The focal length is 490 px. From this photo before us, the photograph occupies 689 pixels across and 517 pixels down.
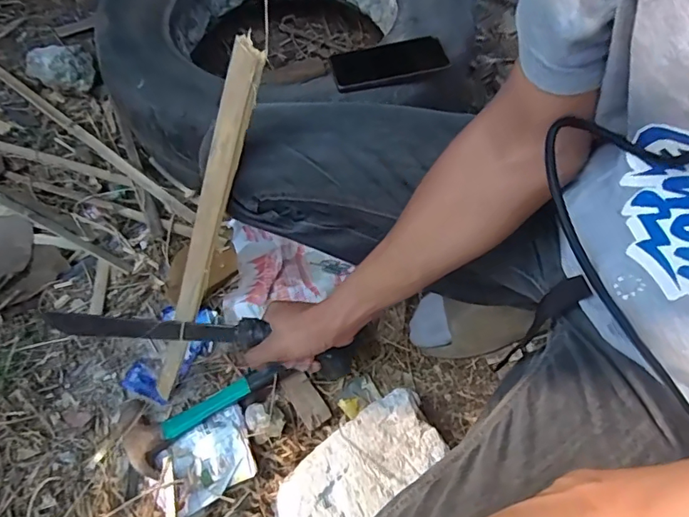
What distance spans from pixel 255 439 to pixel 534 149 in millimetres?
472

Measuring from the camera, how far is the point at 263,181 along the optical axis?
1.468ft

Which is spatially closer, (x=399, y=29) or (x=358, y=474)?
(x=358, y=474)

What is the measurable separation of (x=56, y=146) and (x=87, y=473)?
1.865 feet

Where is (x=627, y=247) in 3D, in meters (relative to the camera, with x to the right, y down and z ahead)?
(0.165, -0.006, 0.286)

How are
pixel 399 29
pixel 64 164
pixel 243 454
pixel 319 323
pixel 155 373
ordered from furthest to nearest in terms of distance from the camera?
pixel 64 164 > pixel 399 29 > pixel 155 373 > pixel 243 454 > pixel 319 323

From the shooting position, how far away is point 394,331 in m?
0.67

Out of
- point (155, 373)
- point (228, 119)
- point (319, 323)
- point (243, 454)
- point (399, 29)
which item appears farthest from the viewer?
point (399, 29)

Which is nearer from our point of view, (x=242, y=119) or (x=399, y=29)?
(x=242, y=119)

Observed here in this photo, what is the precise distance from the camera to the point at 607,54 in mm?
262

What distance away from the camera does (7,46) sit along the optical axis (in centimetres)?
97.9

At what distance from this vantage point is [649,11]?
217mm

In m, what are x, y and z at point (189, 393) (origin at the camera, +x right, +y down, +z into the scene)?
(-0.209, 0.181, 0.660)

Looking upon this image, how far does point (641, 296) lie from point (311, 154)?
0.29 meters

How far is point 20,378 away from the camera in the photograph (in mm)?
660

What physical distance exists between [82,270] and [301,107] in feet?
1.67

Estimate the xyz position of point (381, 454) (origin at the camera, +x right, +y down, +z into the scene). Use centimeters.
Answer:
(4.1, 21.6, 54.2)

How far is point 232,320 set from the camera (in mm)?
680

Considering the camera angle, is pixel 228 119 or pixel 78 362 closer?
pixel 228 119

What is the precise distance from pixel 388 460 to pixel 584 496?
12.78 inches

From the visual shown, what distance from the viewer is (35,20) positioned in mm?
1013

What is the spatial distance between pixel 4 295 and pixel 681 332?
2.776 ft

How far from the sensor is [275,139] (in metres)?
0.44
